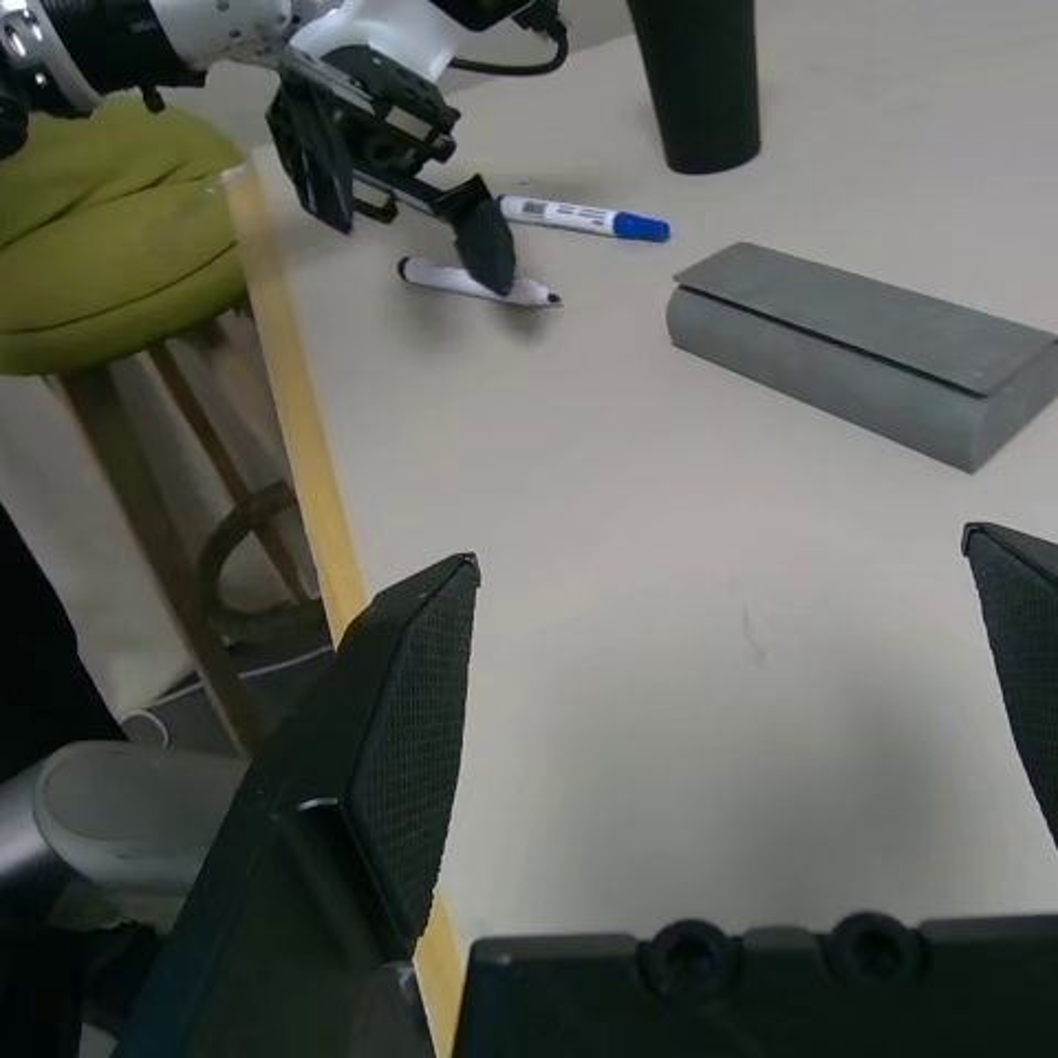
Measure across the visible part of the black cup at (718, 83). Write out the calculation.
True size ≈ 6.3 cm
Opposite edges: (651, 88), (757, 81)
Apparent size = √((757 - 651)² + (88 - 81)²) = 106 px
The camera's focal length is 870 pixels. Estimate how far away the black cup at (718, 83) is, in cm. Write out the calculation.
Distance from the camera = focal length · true size / apparent size = 870 · 6.3 / 106 = 51.7 cm
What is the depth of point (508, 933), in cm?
20.7
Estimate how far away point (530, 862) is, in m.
0.218
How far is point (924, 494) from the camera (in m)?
0.293
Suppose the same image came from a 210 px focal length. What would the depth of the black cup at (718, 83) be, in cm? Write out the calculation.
Distance from the camera = focal length · true size / apparent size = 210 · 6.3 / 106 = 12.5 cm
